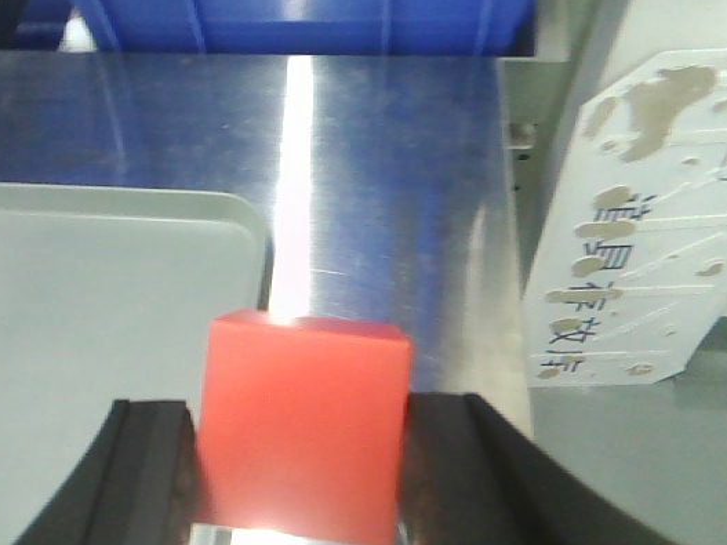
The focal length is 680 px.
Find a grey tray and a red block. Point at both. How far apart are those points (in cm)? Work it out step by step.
Grey tray: pixel (17, 308), depth ≈ 37.4 cm
Red block: pixel (300, 433), depth ≈ 10.4 cm
Difference across the image ≈ 15.0 cm
Depth difference = 37.4 − 10.4 = 27.0 cm
Distance = √(difference across the image² + depth difference²) = √(15.0² + 27.0²) = 30.9 cm
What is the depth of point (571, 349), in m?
1.05
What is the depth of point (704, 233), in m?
0.85
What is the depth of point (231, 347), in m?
0.11
